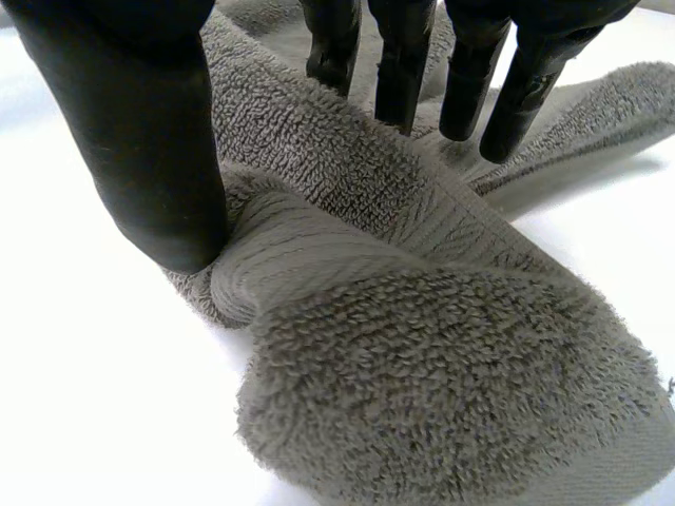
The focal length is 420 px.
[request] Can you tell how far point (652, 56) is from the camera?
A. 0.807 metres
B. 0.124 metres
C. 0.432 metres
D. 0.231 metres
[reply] C
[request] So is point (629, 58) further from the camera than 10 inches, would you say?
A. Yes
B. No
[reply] A
